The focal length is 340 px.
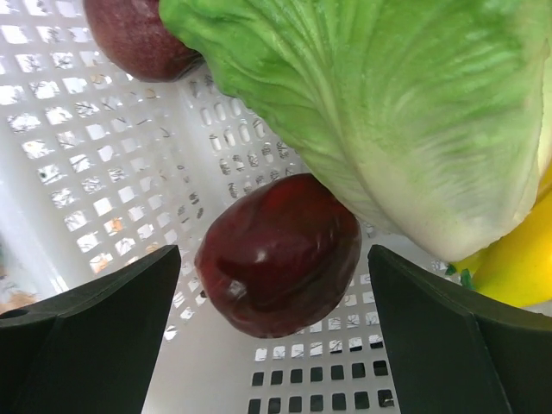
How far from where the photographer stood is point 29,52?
13.0 centimetres

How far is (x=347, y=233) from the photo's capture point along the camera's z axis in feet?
0.52

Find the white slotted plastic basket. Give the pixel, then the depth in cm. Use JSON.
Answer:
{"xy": [87, 113], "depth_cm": 14.9}

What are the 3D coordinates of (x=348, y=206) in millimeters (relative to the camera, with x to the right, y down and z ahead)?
(33, -2, 155)

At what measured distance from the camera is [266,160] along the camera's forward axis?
8.06 inches

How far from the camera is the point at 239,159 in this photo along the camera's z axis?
0.21 metres

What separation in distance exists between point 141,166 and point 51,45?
0.06 m

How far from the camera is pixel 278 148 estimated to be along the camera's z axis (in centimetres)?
20.1

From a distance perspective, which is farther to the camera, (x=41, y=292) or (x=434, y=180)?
(x=41, y=292)

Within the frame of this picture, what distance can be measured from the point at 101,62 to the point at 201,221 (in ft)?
0.33

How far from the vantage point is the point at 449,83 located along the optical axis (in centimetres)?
8.8

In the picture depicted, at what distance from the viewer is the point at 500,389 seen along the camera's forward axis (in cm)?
6.3

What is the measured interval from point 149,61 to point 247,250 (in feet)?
0.30

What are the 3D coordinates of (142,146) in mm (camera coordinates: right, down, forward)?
(-70, -34, 176)

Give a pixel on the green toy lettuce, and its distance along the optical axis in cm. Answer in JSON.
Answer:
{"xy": [388, 103], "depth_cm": 9.6}

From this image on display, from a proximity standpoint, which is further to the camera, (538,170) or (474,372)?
(538,170)

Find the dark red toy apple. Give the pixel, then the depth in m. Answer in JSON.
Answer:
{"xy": [278, 250], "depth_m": 0.148}

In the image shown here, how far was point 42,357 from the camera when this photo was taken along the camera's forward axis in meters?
0.06

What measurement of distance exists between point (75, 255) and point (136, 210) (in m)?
0.04

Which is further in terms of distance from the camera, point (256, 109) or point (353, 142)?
point (256, 109)
